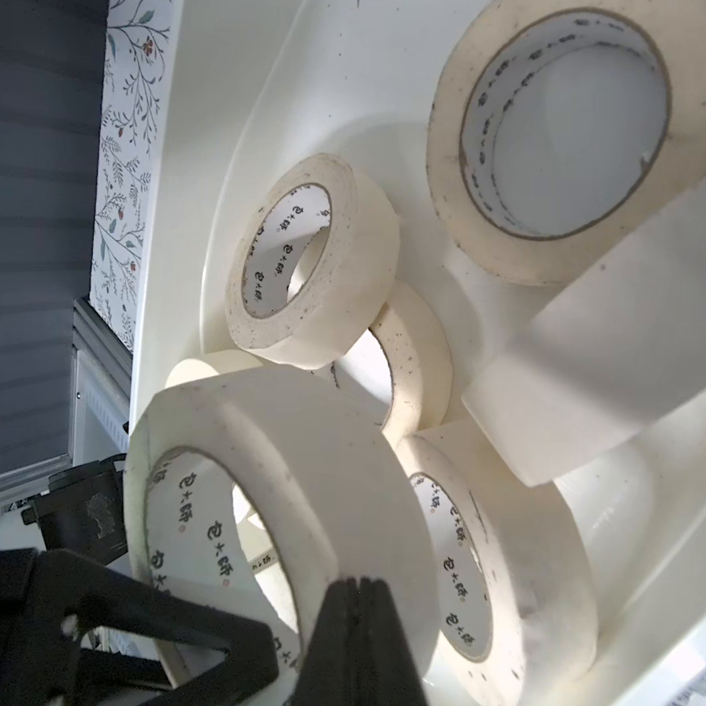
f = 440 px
[request] I need the distance from the fingertips to the tape roll at (639, 18). Answer in a sentence.
[reply] The tape roll at (639, 18) sits 19.9 centimetres from the gripper's fingertips.
